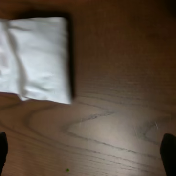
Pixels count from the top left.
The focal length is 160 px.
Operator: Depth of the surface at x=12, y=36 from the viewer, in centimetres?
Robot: The surface at x=12, y=36 sits about 27.6 centimetres away.
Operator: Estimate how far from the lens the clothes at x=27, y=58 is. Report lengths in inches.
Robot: Approximately 10.8 inches.
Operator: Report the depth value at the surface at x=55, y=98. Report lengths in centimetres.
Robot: Its depth is about 28.0 centimetres.
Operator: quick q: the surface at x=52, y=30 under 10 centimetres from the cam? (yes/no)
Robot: No.
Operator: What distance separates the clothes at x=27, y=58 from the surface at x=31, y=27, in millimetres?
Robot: Roughly 53 millimetres.
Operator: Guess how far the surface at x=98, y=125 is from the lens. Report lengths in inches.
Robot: The depth is 10.9 inches.
